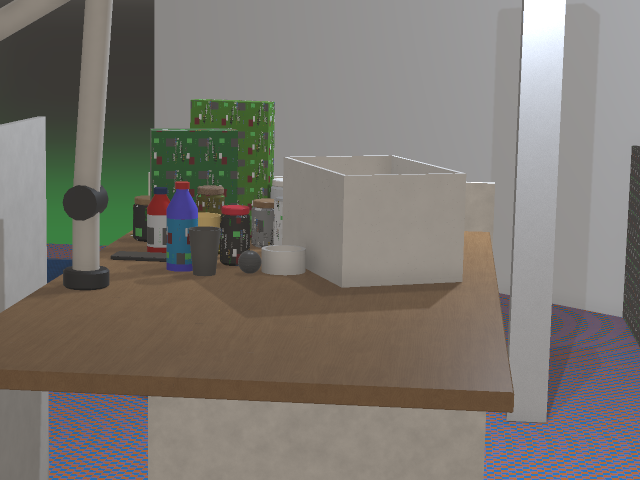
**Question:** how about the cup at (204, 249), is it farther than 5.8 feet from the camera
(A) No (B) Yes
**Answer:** B

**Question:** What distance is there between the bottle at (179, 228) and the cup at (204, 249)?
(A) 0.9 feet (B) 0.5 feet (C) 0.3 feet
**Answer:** C

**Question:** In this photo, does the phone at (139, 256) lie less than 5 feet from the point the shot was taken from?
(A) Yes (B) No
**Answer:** B

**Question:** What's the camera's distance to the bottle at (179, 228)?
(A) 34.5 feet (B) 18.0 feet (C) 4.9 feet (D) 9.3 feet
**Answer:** D

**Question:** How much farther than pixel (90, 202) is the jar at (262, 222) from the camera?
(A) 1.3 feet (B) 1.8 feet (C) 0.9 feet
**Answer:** B

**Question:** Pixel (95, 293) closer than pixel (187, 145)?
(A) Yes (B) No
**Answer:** A

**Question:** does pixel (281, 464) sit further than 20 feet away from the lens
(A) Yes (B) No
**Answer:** B

